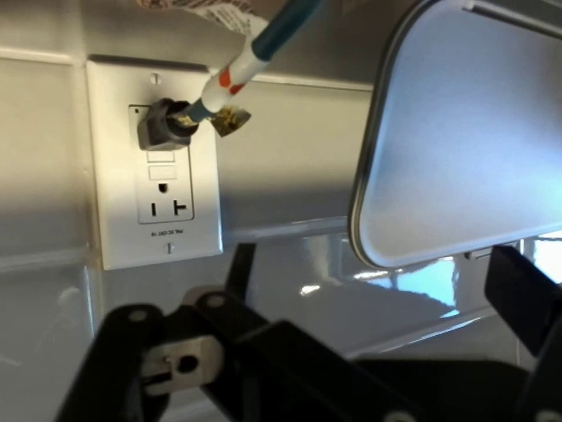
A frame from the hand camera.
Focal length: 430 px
Question: Does this frame include the raised lid?
Answer: Yes

